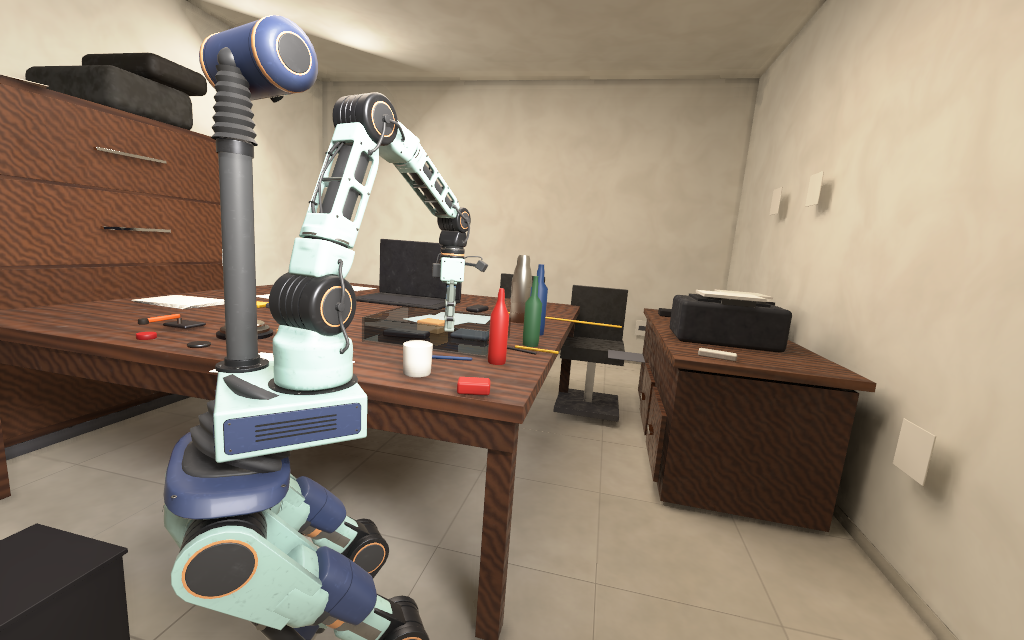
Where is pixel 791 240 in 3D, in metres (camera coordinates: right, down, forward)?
(1.877, -0.534, 2.891)

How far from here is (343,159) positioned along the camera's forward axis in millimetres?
778

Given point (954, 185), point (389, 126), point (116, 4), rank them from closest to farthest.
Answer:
1. point (389, 126)
2. point (954, 185)
3. point (116, 4)

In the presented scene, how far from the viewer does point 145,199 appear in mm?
2482

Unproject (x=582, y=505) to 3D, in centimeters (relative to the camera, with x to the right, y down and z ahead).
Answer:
(32.6, 85.6, 198.8)

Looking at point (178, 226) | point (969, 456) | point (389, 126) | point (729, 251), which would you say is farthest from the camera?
point (729, 251)

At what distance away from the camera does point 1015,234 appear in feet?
4.231

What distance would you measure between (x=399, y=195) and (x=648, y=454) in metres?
3.946

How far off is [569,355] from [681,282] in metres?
2.130

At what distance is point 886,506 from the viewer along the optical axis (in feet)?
5.610

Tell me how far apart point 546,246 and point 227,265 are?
13.248 feet

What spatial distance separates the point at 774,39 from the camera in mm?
3292

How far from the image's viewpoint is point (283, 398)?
27.54 inches

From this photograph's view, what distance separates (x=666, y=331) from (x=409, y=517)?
1723 mm

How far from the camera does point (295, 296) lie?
714 millimetres

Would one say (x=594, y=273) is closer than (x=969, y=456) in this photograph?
No

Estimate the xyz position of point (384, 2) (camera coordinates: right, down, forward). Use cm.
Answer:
(-94.0, -234.1, 317.5)

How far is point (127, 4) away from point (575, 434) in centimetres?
422.7

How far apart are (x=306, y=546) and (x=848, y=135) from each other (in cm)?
300.2

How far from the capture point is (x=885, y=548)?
5.544ft

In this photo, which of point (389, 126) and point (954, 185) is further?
point (954, 185)

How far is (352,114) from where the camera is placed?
77.7cm

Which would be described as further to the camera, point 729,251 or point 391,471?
point 729,251
